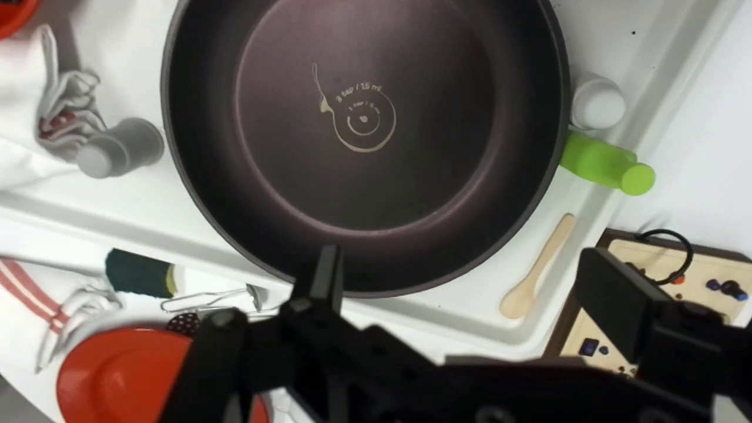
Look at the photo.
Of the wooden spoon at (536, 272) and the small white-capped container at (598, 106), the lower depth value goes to the small white-capped container.
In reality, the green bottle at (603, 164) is 2.8 cm wide.
